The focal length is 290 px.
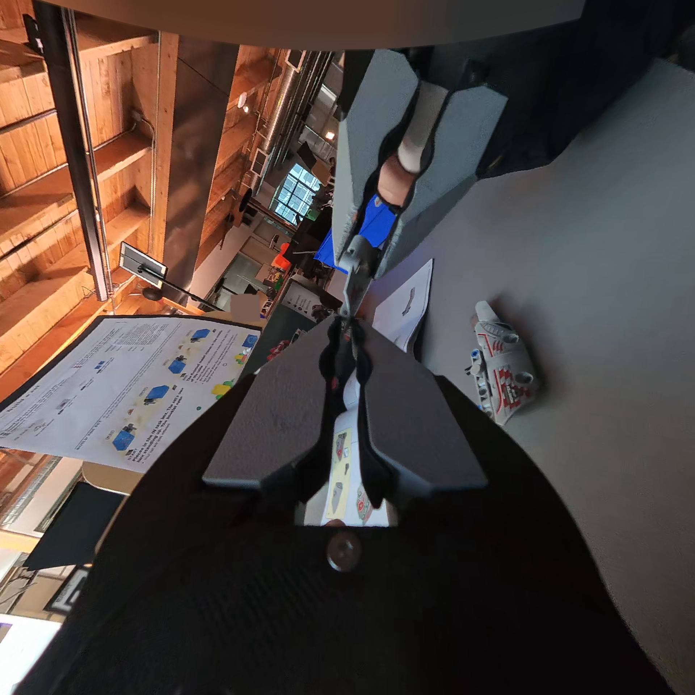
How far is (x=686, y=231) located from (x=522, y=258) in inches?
3.78

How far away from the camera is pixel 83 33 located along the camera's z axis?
2510 millimetres

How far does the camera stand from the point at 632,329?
0.471ft

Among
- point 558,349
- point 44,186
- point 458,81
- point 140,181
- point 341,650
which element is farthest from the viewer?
point 140,181

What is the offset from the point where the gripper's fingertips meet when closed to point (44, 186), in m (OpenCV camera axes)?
(-3.270, -1.724, 2.993)

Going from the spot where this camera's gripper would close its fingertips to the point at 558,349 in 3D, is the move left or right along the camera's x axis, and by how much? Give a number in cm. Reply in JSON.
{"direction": "right", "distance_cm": 12.5}

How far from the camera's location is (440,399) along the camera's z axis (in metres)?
0.086

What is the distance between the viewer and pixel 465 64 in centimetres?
13.7

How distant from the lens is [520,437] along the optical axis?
166 mm

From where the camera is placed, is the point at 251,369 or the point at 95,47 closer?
the point at 251,369

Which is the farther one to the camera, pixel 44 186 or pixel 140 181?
pixel 140 181

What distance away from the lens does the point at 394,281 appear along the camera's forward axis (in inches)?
18.52

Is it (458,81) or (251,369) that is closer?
(458,81)

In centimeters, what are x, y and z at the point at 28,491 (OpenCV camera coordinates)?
(-453.9, 204.9, 415.2)

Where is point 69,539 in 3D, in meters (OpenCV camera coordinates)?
(-1.103, 0.761, 1.156)

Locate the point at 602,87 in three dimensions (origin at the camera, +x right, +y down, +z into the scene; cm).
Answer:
(18.9, -19.2, 21.6)

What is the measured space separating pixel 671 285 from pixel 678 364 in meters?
0.043

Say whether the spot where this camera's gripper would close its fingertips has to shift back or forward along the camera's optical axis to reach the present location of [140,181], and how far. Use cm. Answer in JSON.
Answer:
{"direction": "forward", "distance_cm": 444.7}

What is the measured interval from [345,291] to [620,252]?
166 millimetres

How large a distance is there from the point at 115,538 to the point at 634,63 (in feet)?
1.247

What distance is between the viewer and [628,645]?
0.043 metres

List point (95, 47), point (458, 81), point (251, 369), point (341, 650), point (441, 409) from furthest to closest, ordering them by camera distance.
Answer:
1. point (95, 47)
2. point (251, 369)
3. point (458, 81)
4. point (441, 409)
5. point (341, 650)

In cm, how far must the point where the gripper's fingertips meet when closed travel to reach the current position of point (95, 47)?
411.3

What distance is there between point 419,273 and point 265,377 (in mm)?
343

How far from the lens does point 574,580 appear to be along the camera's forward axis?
0.050 m

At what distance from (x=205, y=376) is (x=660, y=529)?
51.6 centimetres

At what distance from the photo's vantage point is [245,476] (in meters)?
0.065
